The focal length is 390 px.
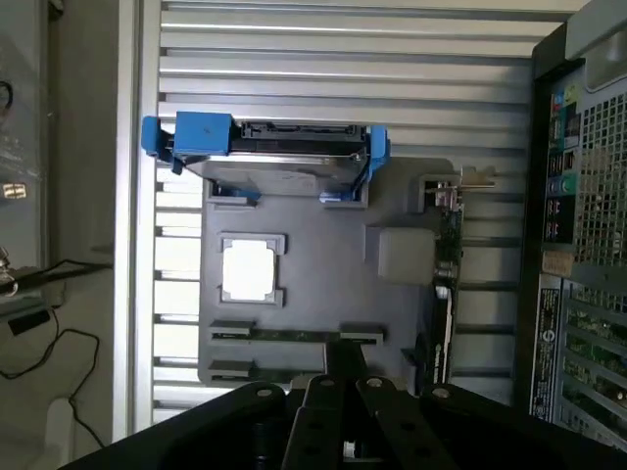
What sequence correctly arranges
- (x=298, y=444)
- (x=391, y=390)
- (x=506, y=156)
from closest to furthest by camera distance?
(x=298, y=444), (x=391, y=390), (x=506, y=156)

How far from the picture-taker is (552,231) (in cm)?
30.8

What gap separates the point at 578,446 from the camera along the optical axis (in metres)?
0.08

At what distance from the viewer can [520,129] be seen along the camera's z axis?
1.086 feet

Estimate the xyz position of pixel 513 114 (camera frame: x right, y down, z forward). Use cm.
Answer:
(17.4, -10.9, 33.1)

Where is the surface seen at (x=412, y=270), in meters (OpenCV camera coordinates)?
(0.052, 0.016, 0.200)

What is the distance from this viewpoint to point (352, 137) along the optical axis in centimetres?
18.7

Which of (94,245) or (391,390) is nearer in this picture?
(391,390)

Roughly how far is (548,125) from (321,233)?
207 mm

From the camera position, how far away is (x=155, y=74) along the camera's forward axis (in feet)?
1.12

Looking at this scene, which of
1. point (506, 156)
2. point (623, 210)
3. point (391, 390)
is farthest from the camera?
point (506, 156)

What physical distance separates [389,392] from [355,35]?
0.32m

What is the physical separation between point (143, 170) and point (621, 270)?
0.37m

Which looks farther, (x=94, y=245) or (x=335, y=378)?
(x=94, y=245)

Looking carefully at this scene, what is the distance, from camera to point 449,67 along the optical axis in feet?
1.09

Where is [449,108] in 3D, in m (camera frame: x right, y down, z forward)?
(0.119, -0.114, 0.333)

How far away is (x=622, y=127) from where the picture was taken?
24.1 cm

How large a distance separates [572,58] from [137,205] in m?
0.37

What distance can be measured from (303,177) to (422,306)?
14.3 cm

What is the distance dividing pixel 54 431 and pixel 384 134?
1.46 meters

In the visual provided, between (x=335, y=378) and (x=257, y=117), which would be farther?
(x=257, y=117)

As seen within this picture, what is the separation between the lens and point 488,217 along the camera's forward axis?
0.33 meters

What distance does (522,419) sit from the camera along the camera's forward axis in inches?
3.46
